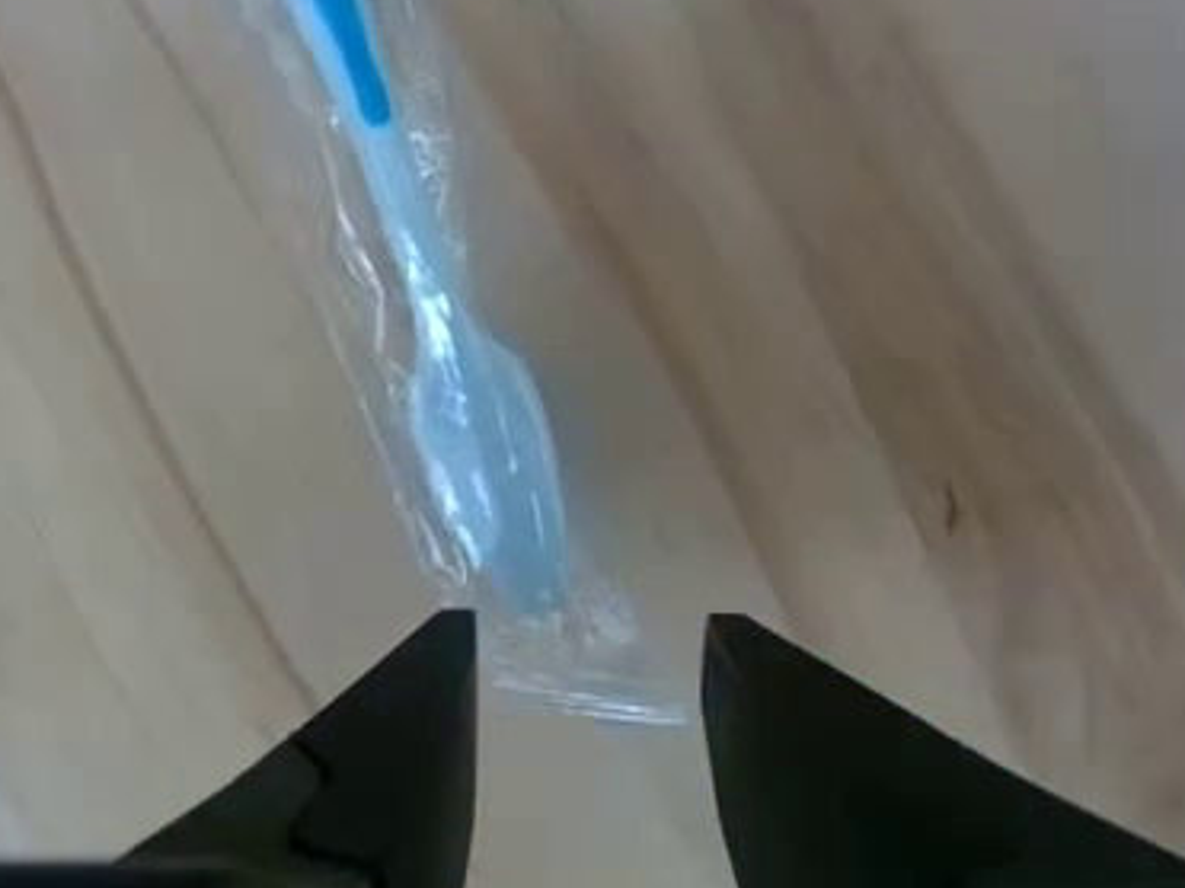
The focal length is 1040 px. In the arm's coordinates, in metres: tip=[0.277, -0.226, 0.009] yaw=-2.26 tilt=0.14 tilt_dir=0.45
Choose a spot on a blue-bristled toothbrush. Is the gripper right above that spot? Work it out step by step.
Blue-bristled toothbrush: at (474, 404)
Spot straight below the gripper: (599, 581)
Error right in the picture ≈ -0.016 m
Error up in the picture ≈ 0.022 m
Picture right, in the arm's axes = (cos(yaw), sin(yaw)) = (cos(-2.26), sin(-2.26)) = (-0.636, -0.772)
Picture up, in the arm's axes = (-sin(yaw), cos(yaw)) = (0.772, -0.636)
Move = error right × picture right + error up × picture up = -0.016 × (-0.636, -0.772) + 0.022 × (0.772, -0.636) = (0.027, -0.002) m
Target = tip + move = (0.277, -0.226) + (0.027, -0.002) = (0.304, -0.228) m
Length of the move = √(0.027² + (-0.002)²) = 0.027 m
Lined up (within 0.02 m)? 0.027 ≥ 0.02, so no
